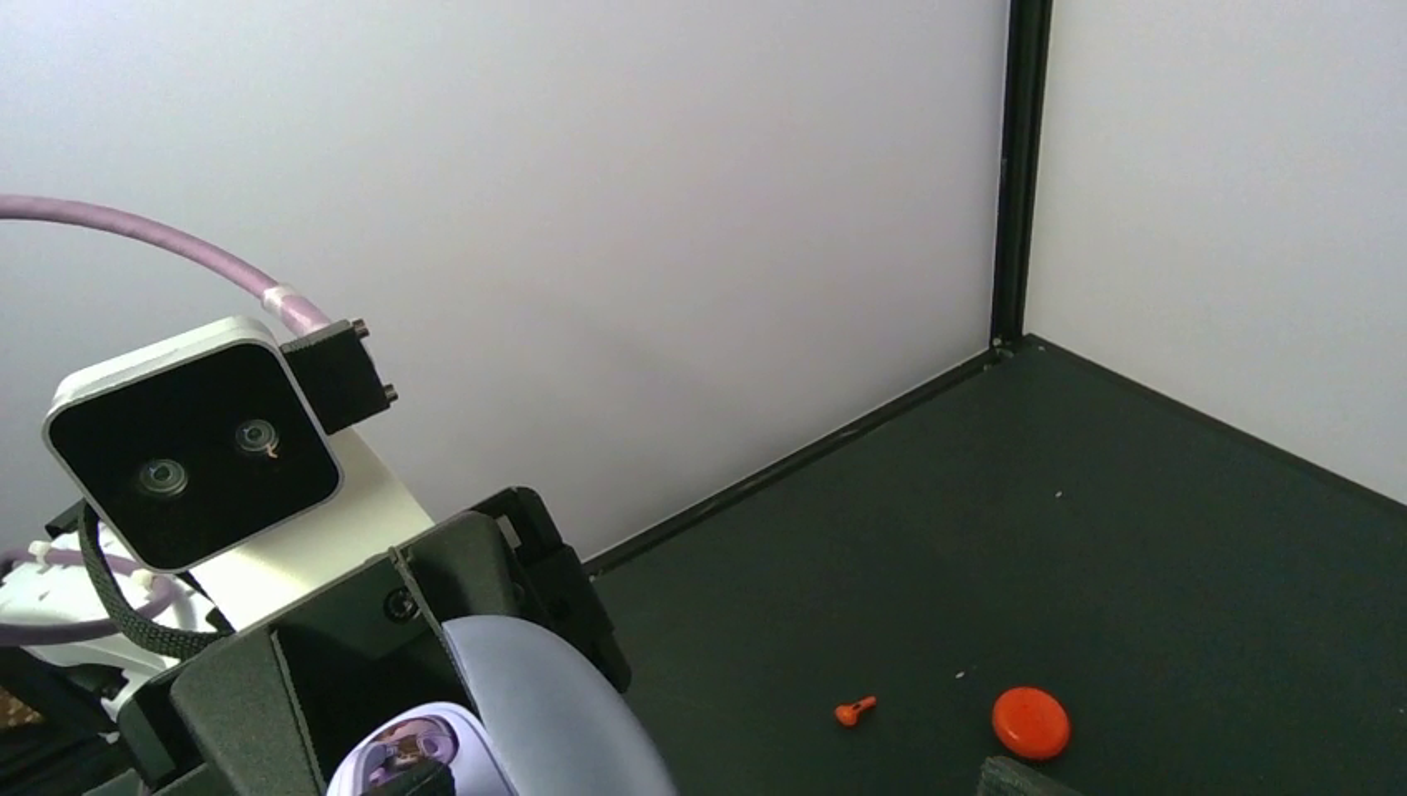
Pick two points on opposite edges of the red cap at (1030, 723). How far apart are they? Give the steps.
Real size ≈ 5.1 cm
Endpoints: (993, 723), (1069, 723)
Size in pixels = 1069 - 993 = 76 px
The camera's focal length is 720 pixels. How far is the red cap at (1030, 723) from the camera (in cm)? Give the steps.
Distance from the camera = focal length · real size / size in pixels = 720 · 5.1 / 76 = 48.3 cm
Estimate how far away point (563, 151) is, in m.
0.588
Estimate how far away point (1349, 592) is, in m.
0.554
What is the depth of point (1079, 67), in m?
0.720
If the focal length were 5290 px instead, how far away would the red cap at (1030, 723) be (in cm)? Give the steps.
Distance from the camera = focal length · real size / size in pixels = 5290 · 5.1 / 76 = 355.0 cm
